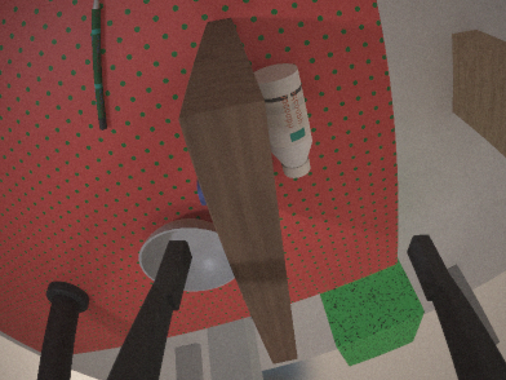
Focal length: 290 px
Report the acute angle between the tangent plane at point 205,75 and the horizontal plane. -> 90 degrees
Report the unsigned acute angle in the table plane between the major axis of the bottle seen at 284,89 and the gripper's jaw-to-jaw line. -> 77 degrees
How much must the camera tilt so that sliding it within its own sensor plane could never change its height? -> 41 degrees
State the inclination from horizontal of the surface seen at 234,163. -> 0 degrees
